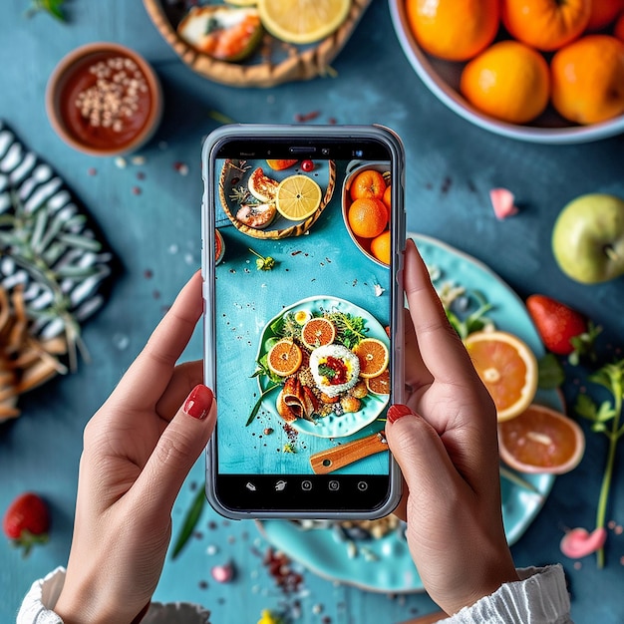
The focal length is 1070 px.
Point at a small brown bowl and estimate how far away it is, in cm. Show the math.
Position in the image: (104, 100)
Edge pixels: (52, 74), (156, 126)
Span in pixels = √((156 - 52)² + (126 - 74)²) = 116 px
Physical span ≈ 7.1 cm
Distance from the camera = focal length · physical span / span in pixels = 1070 · 7.1 / 116 = 65.5 cm
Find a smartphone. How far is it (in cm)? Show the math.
Position in the image: (301, 319)
Edge pixels: (301, 516), (304, 128)
Span in pixels = √((304 - 301)² + (516 - 128)²) = 388 px
Physical span ≈ 17.9 cm
Distance from the camera = focal length · physical span / span in pixels = 1070 · 17.9 / 388 = 49.4 cm
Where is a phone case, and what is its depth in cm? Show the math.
Position in the image: (303, 304)
Edge pixels: (288, 128), (321, 516)
Span in pixels = √((321 - 288)² + (516 - 128)²) = 389 px
Physical span ≈ 17.8 cm
Distance from the camera = focal length · physical span / span in pixels = 1070 · 17.8 / 389 = 49.0 cm
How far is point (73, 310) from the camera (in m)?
0.659
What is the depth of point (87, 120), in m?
0.650
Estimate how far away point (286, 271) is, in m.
0.495
